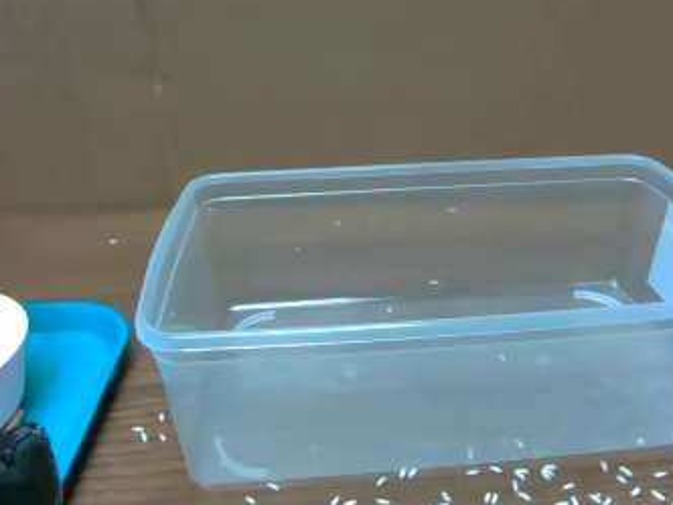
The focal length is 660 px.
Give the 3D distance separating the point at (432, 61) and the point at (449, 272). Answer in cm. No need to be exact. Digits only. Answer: 21
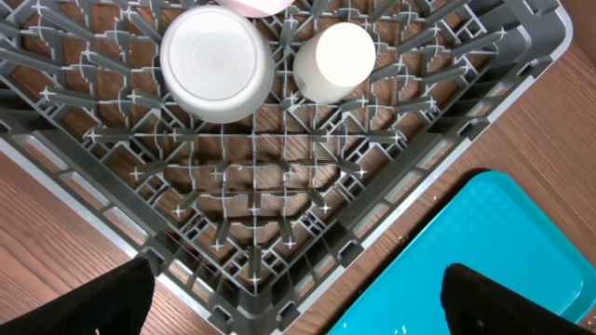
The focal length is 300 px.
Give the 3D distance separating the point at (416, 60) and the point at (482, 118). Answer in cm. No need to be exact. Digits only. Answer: 12
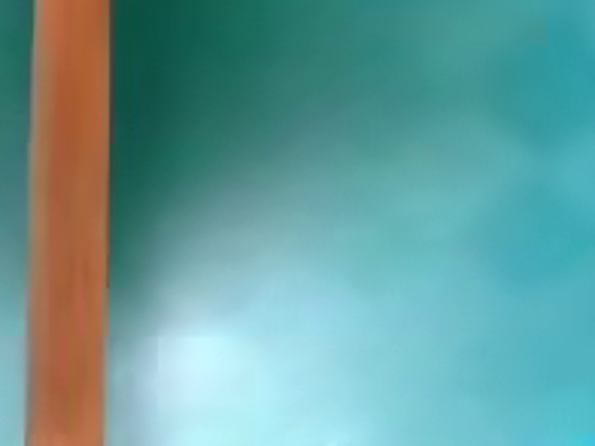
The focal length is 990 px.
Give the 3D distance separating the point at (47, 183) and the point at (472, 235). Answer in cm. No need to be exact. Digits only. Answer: 5
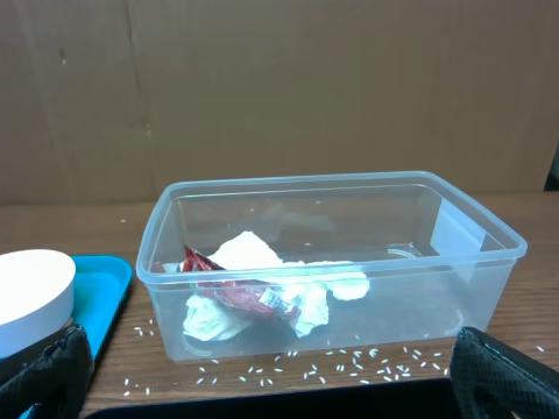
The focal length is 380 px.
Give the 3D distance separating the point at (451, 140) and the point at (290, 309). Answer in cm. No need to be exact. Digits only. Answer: 46
